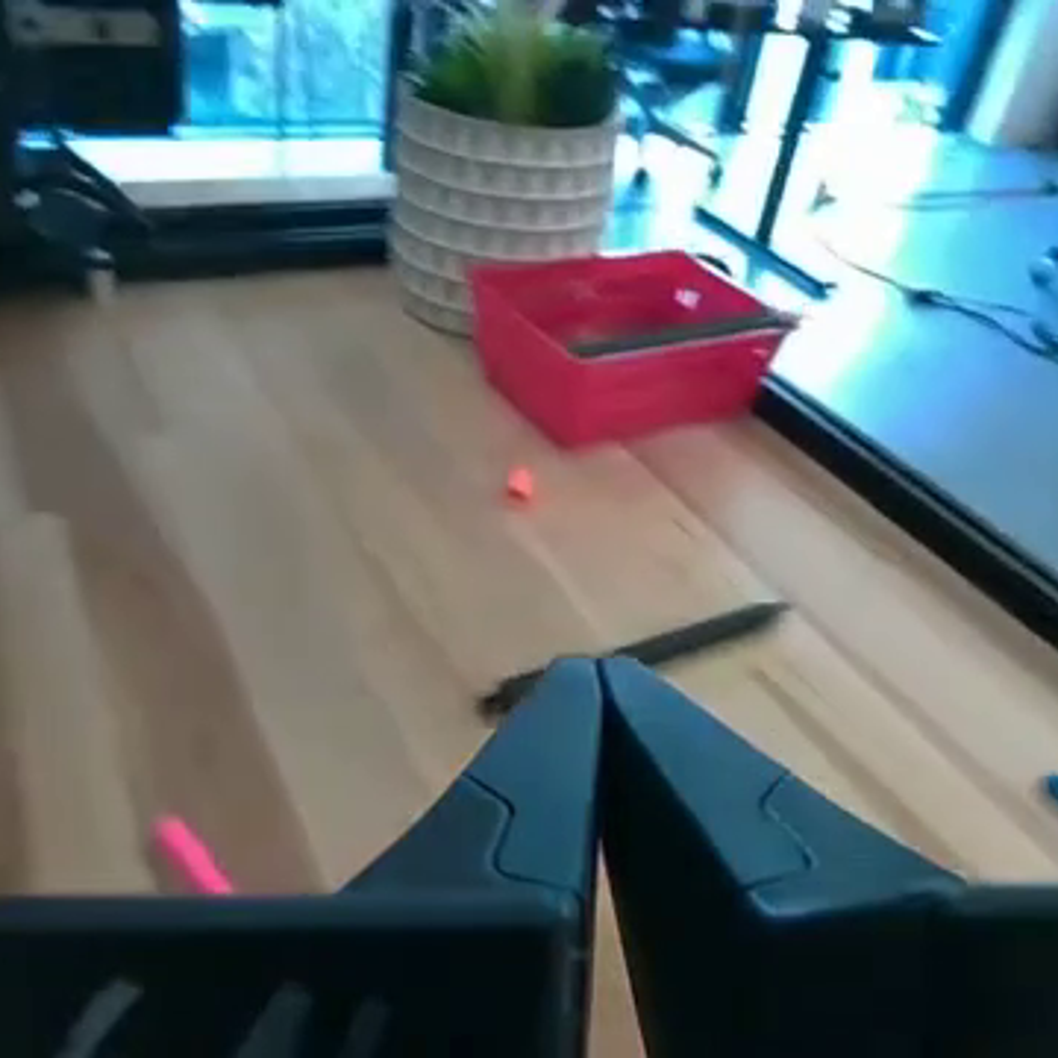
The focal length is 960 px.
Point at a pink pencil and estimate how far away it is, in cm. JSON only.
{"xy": [186, 853], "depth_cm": 27.3}
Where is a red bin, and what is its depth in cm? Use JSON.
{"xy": [559, 307], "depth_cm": 54.6}
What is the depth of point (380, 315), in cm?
58.0
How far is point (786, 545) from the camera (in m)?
0.44
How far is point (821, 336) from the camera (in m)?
2.80
